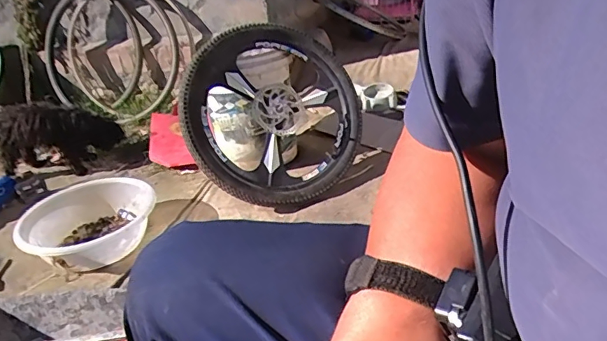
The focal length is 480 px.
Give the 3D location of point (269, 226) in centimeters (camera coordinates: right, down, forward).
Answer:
(-2.7, 4.5, 38.7)

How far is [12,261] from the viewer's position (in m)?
1.22

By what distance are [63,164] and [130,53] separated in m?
0.51

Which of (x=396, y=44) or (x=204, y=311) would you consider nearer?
(x=204, y=311)

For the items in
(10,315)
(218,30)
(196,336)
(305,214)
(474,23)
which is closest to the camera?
(474,23)

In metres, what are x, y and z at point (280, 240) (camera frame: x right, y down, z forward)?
(-0.018, 0.054, 0.373)

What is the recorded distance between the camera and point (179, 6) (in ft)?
5.44

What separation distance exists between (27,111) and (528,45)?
1.58 meters

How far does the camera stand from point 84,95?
95.97 inches

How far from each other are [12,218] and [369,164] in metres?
1.12

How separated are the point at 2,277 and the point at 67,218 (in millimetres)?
211

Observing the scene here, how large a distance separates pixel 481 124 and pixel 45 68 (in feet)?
7.25

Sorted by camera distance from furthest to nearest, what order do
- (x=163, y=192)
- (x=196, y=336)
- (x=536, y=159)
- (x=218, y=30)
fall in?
(x=218, y=30) → (x=163, y=192) → (x=196, y=336) → (x=536, y=159)

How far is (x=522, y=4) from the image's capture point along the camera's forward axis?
18.5 centimetres

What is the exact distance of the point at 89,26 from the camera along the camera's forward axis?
6.581 ft

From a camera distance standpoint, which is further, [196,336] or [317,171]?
[317,171]

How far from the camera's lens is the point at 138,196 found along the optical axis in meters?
1.37

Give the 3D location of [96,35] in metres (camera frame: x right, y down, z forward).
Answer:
(-0.909, -0.593, 2.104)

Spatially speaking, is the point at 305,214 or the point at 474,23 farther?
the point at 305,214

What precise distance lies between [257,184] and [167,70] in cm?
95.0

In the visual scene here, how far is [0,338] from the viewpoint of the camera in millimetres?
910

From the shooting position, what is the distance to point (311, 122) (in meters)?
1.79

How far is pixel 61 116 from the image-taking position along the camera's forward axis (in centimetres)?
151.7
